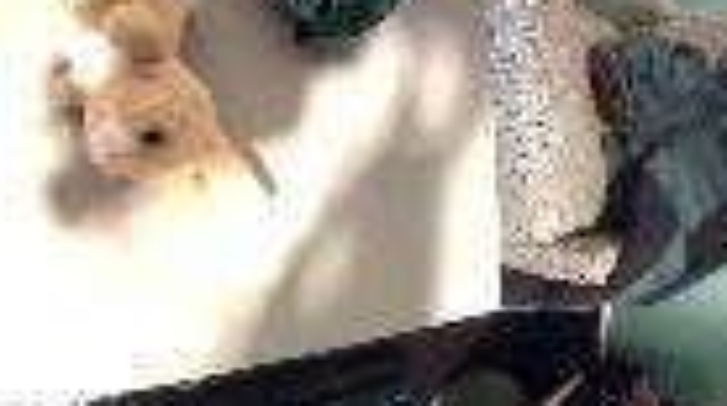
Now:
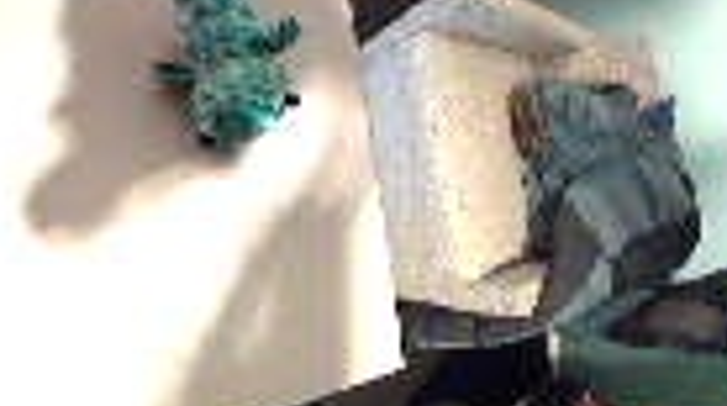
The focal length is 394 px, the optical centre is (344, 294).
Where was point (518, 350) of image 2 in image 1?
[575, 325]
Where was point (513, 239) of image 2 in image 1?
[590, 206]
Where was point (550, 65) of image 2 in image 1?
[637, 31]
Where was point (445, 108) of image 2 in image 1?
[530, 59]
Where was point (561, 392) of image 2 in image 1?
[614, 373]
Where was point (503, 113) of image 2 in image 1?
[585, 75]
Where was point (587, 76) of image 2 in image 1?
[675, 42]
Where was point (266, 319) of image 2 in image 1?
[354, 237]
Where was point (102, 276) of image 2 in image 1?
hidden
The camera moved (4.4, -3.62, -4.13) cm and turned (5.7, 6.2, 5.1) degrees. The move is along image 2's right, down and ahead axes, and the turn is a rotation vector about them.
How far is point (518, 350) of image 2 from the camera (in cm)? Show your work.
In image 1: (575, 325)
Lens distortion: too large to triangulate
Depth by eye ≈ 180.3 cm
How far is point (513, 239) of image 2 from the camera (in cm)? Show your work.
In image 1: (590, 206)
Lens distortion: too large to triangulate
Depth by eye ≈ 104.0 cm
